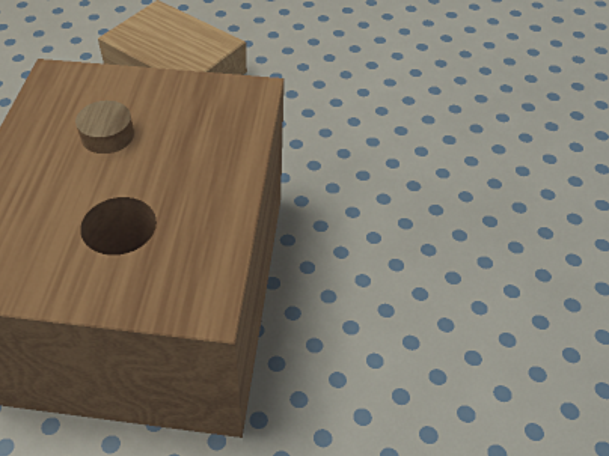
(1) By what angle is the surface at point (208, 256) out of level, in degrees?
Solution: 0 degrees
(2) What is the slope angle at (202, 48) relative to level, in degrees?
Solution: 0 degrees
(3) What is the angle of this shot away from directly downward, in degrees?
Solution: 40 degrees
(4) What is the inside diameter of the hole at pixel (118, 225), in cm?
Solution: 3 cm
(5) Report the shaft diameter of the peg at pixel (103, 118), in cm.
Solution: 2 cm
